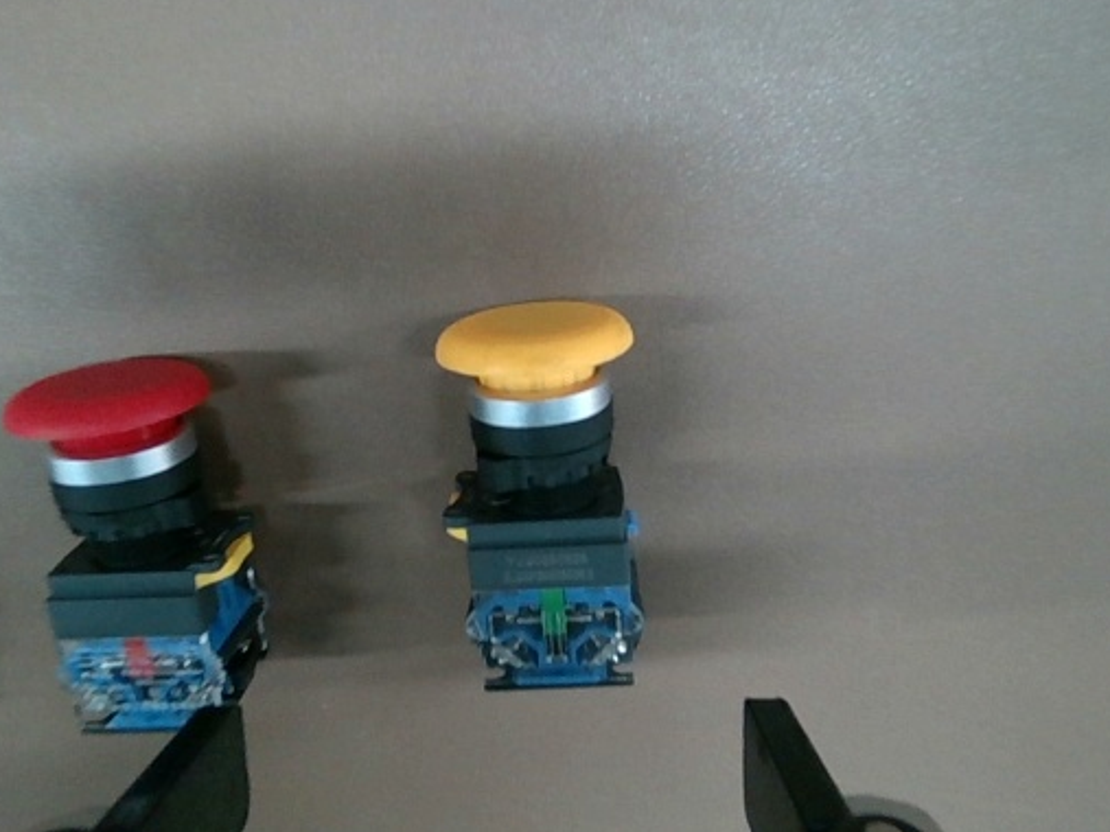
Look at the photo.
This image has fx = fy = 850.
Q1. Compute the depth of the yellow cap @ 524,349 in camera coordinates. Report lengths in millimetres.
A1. It's roughly 164 millimetres from the lens.

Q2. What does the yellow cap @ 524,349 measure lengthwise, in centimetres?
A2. It's about 3.9 centimetres long.

